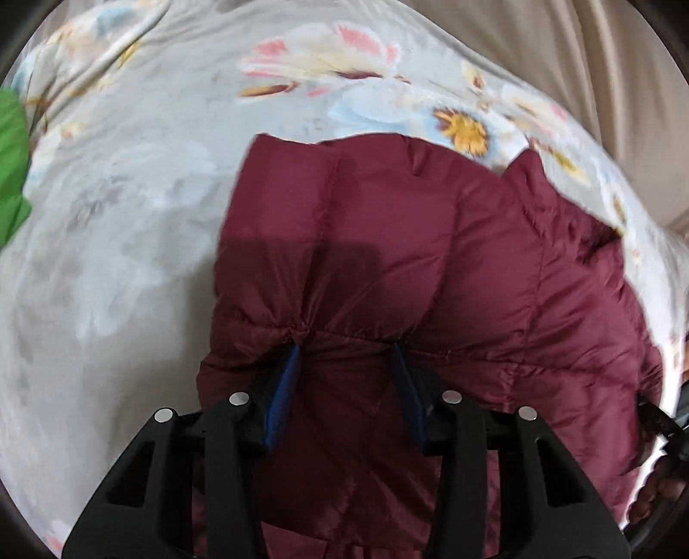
Relative to the camera, point column 239, row 144 sits at a depth of 0.165 m.
The picture puts point column 316, row 467 at a depth of 0.083 m.
The depth of point column 423, row 80 is 0.236 m.
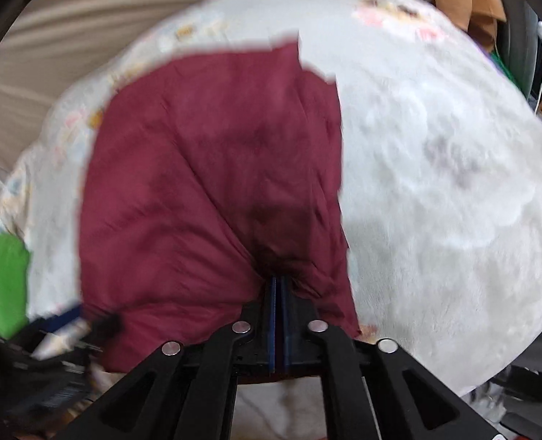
Relative to the camera, point column 387, row 117 sits at a depth of 0.218 m.
The picture puts point column 425, row 285 at a depth of 0.151 m.
The depth of point column 330, row 56 is 0.275 m.
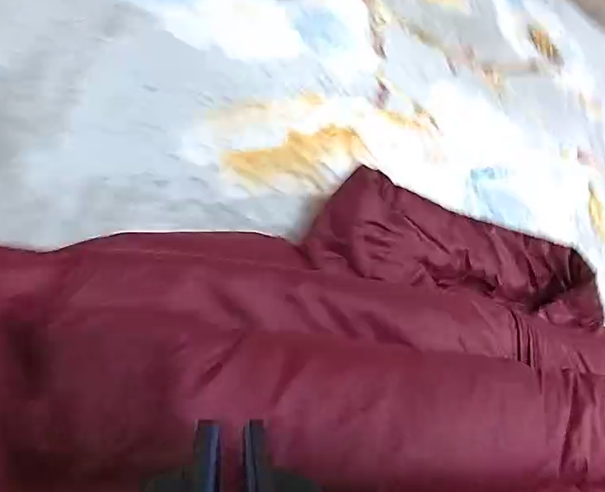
Relative to the camera, point column 322, row 444 sits at a depth of 0.144 m.
The picture puts point column 97, row 364 at a depth of 0.139 m.
The depth of point column 373, row 133 is 0.345 m.
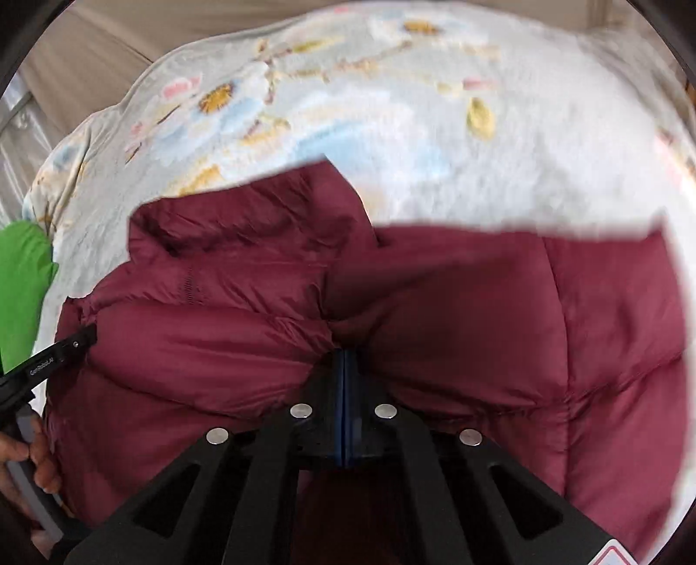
Relative to the camera, point column 536, row 312 sits at a depth of 0.092 m.
The picture puts point column 198, row 247 at a depth of 0.149 m.
The depth of point column 401, row 413 is 0.074 m.
